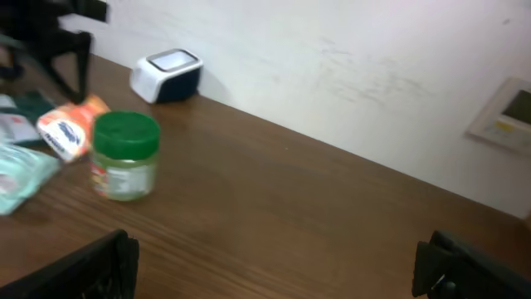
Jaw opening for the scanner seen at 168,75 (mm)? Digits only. 105
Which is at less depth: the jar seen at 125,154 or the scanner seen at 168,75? jar
